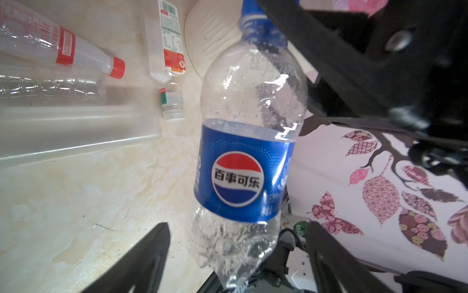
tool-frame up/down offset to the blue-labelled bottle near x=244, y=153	5 centimeters up
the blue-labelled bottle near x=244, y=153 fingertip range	5 centimeters
